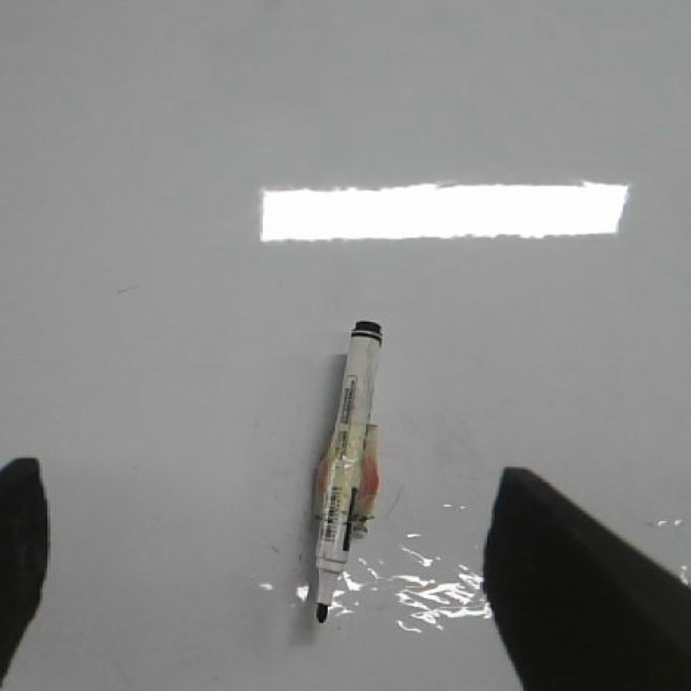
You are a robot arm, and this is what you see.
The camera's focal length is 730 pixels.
the marker fingertip range: 21.9 cm
